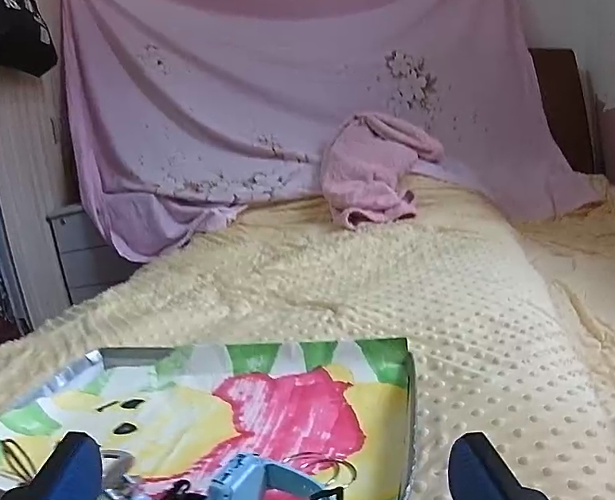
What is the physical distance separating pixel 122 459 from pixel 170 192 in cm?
122.6

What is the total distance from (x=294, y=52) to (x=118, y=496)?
1.64 meters

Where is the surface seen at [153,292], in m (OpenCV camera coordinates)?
(-0.267, 0.071, 0.818)

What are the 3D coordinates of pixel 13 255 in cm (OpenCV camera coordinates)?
(-91.8, -0.2, 134.3)

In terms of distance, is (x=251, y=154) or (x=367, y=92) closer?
(x=251, y=154)

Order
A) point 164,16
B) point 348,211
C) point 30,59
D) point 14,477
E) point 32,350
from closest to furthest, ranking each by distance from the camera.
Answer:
point 14,477 → point 32,350 → point 348,211 → point 30,59 → point 164,16

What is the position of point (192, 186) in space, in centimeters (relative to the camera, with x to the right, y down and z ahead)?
(-34.6, -19.6, 145.2)

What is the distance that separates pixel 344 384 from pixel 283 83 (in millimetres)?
1415

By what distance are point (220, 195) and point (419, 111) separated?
742 millimetres

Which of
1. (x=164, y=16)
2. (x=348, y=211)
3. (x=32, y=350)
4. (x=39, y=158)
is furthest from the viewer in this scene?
(x=164, y=16)

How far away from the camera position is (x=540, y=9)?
1526mm

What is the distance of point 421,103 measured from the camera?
1616 mm

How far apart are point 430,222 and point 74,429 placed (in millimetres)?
839

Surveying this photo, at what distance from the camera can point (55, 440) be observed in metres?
0.38

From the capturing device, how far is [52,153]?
155.2cm

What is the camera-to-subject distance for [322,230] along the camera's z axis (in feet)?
3.84

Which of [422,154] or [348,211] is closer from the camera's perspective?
[348,211]

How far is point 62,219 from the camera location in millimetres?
1511

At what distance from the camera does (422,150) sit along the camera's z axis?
4.308 feet

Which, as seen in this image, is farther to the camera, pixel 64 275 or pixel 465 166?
pixel 64 275

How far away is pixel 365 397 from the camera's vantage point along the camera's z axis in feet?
1.34

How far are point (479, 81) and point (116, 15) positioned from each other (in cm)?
137.0

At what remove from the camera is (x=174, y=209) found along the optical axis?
4.687 feet
